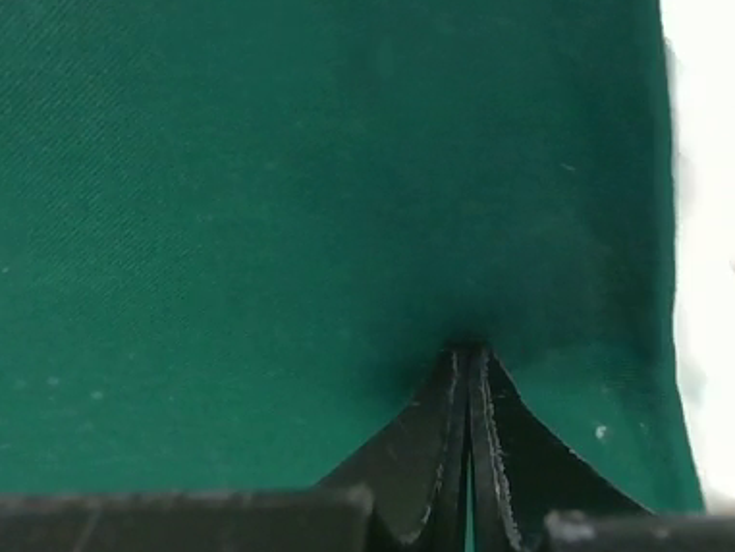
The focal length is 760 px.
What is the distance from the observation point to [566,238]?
5.14 inches

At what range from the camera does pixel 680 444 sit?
0.161 metres

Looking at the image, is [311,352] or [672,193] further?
[311,352]

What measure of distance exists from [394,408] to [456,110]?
6.9 centimetres

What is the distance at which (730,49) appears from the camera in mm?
109

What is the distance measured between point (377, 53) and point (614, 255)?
55 mm

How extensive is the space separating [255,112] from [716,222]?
81 millimetres

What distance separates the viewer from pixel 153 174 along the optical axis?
13.1cm

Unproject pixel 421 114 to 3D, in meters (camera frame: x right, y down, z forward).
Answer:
(0.009, -0.025, 0.119)

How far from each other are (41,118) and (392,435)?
7.6 centimetres

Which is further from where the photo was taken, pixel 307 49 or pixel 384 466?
pixel 307 49

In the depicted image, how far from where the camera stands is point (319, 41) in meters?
0.113

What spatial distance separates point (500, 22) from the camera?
10.9cm

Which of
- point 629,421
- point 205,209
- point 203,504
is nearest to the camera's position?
point 203,504

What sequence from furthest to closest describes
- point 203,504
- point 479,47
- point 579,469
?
point 479,47 → point 579,469 → point 203,504

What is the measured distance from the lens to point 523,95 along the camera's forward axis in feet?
0.377

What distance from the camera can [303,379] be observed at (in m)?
0.158

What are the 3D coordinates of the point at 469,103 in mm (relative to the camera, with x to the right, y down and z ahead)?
(16, -27, 117)

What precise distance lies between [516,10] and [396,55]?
1.9 cm

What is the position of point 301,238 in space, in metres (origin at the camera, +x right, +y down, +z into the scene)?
(-0.011, -0.007, 0.136)

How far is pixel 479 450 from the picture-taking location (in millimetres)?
93

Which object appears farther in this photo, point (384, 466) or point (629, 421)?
point (629, 421)

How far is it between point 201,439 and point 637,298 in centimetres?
9.8
